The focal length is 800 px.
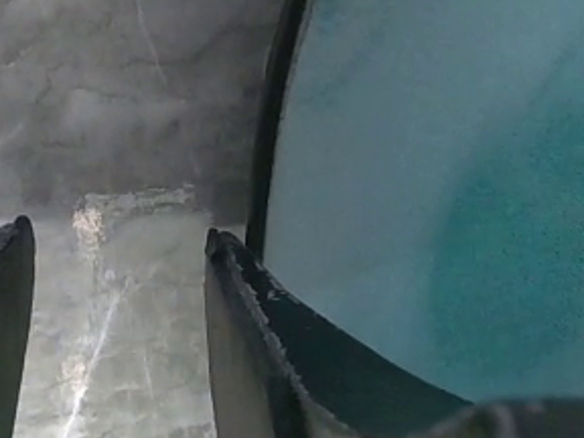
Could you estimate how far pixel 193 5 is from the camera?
0.133m

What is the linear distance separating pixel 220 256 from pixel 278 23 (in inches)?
1.66

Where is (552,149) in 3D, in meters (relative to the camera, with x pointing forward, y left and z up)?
(0.157, -0.048, 0.013)

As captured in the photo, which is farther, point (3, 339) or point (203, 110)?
point (203, 110)

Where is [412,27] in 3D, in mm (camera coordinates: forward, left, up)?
(137, -20, 32)

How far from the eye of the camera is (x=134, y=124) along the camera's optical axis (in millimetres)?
145

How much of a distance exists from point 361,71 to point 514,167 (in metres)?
0.038

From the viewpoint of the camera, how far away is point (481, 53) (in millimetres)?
142

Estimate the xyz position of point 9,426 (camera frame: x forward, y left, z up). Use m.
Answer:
(0.125, 0.045, -0.034)

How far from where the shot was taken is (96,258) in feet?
0.530

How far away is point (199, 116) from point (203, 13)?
0.020 meters

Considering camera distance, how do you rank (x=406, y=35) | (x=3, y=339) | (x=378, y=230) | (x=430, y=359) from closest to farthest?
1. (x=3, y=339)
2. (x=406, y=35)
3. (x=378, y=230)
4. (x=430, y=359)

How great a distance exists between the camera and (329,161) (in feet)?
0.493

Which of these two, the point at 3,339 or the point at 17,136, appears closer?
the point at 3,339

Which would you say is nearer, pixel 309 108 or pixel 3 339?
pixel 3 339

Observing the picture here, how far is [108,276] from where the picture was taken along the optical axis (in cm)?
16.5

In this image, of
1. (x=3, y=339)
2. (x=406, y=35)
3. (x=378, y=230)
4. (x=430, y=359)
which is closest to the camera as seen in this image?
(x=3, y=339)

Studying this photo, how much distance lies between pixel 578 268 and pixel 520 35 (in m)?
0.058

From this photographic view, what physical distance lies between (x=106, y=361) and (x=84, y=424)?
2.2 cm

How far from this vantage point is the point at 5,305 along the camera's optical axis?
11.7 centimetres

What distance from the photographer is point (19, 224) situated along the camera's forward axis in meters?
0.144

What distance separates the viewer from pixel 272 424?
72 millimetres

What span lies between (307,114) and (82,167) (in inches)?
1.72
